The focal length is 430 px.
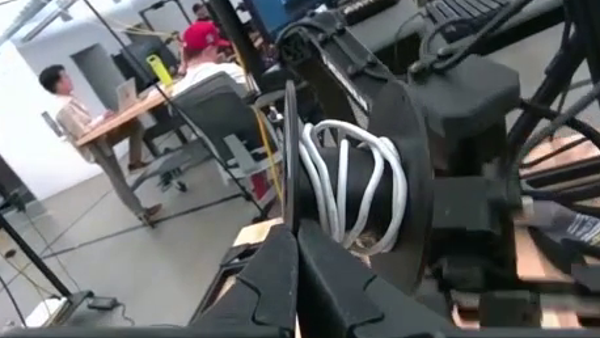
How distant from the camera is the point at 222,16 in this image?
1.102 metres

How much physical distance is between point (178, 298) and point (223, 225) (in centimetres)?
69.7

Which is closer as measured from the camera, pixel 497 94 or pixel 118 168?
pixel 497 94

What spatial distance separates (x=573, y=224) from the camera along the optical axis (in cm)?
58.7

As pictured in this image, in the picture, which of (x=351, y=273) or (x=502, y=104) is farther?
(x=502, y=104)

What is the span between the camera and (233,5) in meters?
1.100

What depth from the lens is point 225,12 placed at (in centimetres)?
109.5

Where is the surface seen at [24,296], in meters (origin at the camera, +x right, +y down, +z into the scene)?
(-2.087, 0.969, 3.006)

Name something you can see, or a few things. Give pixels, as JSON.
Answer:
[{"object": "reel", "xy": [353, 185]}]

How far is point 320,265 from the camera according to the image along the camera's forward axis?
3.17 inches

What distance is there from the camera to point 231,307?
6.1 centimetres

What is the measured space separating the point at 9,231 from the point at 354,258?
3.043 meters

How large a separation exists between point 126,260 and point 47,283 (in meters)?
0.597

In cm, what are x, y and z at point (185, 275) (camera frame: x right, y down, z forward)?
(-74.3, 68.9, 267.8)

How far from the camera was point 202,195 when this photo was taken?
3730mm

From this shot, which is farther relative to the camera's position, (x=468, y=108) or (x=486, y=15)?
(x=486, y=15)

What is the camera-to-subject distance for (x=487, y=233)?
0.272 m

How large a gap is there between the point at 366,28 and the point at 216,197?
2.593 meters
